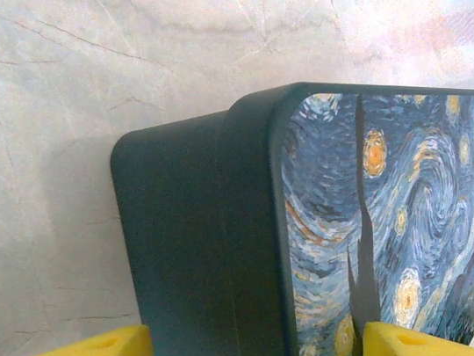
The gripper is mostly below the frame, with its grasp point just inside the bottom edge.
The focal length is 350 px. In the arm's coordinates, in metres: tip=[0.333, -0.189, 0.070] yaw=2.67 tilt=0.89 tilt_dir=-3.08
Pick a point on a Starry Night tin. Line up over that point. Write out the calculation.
Starry Night tin: at (297, 215)
Spot straight below the gripper: (255, 342)
Error right in the picture ≈ -0.010 m (measured parallel to the ground, though from here the point appears right of the landing spot)
Error up in the picture ≈ 0.035 m
Picture right, in the arm's axes = (cos(yaw), sin(yaw)) = (cos(2.67), sin(2.67)) = (-0.891, 0.454)
Picture up, in the arm's axes = (-sin(yaw), cos(yaw)) = (-0.454, -0.891)
Move = error right * picture right + error up * picture up = -0.010 * (-0.891, 0.454) + 0.035 * (-0.454, -0.891) = (-0.007, -0.036) m
Goal = tip + move = (0.333, -0.189) + (-0.007, -0.036) = (0.326, -0.225) m
Length of the move = sqrt((-0.007)^2 + (-0.036)^2) = 0.037 m
Already lined up (within 0.02 m)? 0.037 >= 0.02, so no
